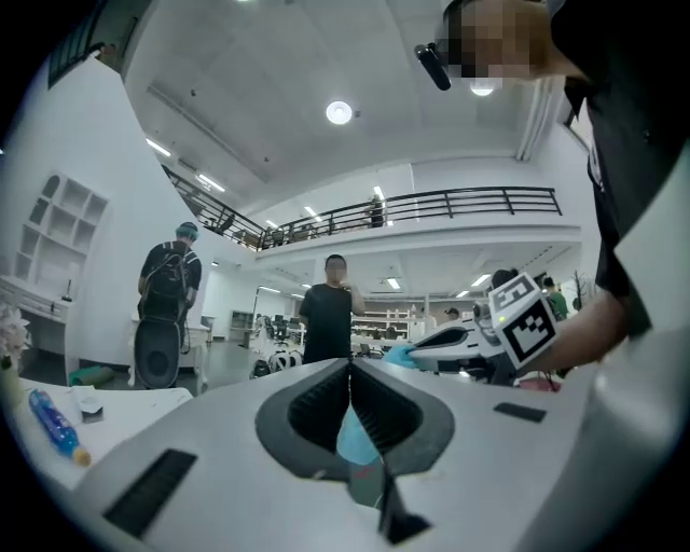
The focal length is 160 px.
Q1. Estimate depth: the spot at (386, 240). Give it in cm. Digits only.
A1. 299.3

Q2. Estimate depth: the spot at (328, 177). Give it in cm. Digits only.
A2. 422.4

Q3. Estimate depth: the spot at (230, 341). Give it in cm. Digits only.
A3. 443.5

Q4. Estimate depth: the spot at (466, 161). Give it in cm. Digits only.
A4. 297.6

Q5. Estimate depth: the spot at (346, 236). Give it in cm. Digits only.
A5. 326.5

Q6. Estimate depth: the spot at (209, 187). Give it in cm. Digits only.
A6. 494.8

